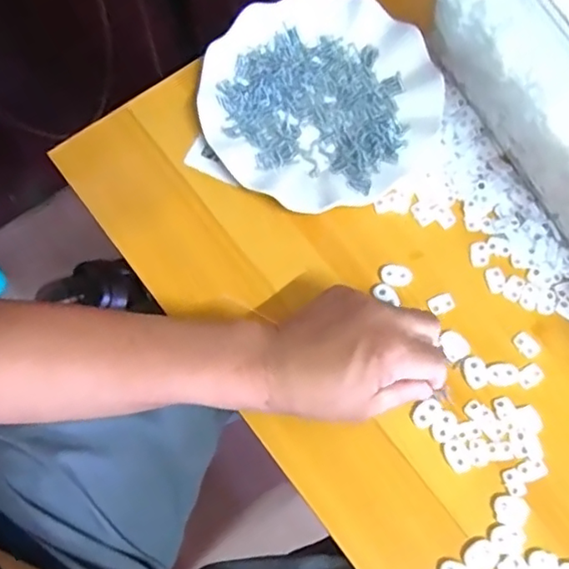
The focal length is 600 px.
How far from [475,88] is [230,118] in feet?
0.627

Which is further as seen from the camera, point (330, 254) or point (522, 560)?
point (330, 254)

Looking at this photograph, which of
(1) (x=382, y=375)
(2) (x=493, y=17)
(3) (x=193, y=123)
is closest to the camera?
(1) (x=382, y=375)

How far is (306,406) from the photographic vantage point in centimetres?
36.9

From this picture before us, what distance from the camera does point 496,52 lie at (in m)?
0.441

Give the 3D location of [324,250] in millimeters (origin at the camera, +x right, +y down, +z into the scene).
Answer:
(30, -23, 463)

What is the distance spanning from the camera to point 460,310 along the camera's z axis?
1.477 feet

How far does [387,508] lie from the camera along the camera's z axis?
40.4 centimetres

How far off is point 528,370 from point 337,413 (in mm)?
158

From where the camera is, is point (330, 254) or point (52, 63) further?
point (52, 63)

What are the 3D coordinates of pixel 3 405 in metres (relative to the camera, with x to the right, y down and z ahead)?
(-0.172, 0.075, 0.355)

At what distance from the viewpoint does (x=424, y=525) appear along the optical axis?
39.5 cm

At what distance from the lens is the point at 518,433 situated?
0.416m

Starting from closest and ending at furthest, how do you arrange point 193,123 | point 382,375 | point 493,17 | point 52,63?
1. point 382,375
2. point 493,17
3. point 193,123
4. point 52,63

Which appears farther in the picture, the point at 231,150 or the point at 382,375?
the point at 231,150

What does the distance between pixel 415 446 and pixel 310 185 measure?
0.211 m

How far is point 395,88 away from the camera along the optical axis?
50.8 cm

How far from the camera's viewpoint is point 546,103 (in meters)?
0.427

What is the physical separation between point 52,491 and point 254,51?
1.286ft

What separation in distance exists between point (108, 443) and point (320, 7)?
1.306 ft

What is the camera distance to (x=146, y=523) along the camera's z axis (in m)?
0.514

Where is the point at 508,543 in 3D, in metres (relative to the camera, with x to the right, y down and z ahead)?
(0.153, 0.176, 0.384)

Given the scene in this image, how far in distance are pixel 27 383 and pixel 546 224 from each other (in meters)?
0.384
